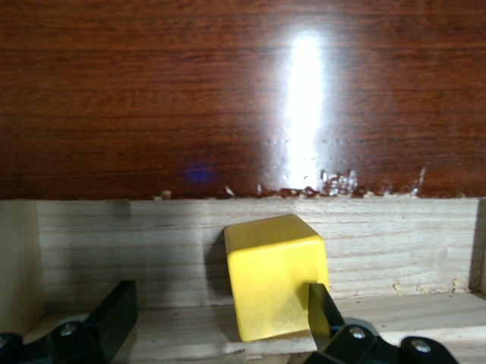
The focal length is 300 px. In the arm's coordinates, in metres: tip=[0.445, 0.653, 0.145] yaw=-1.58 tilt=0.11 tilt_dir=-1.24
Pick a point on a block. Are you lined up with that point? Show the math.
Block: at (277, 277)
Spot straight below the gripper: (223, 269)
Gap right in the image ≈ 0.025 m
Gap up in the image ≈ 0.014 m, ignoring height (the point only appears below the landing spot because of the viewpoint)
Image right, in the arm's axes = (cos(yaw), sin(yaw)) = (cos(-1.58), sin(-1.58)) = (-0.009, -1.000)
Image up, in the arm's axes = (-sin(yaw), cos(yaw)) = (1.000, -0.009)
Move = gap right × image right + gap up × image up = 0.025 × (-0.009, -1.000) + 0.014 × (1.000, -0.009) = (0.014, -0.025) m
Target = tip + move = (0.445, 0.653) + (0.014, -0.025) = (0.459, 0.628) m
Length of the move = √(0.014² + (-0.025)²) = 0.029 m
Lined up (within 0.02 m)? 0.029 ≥ 0.02, so no
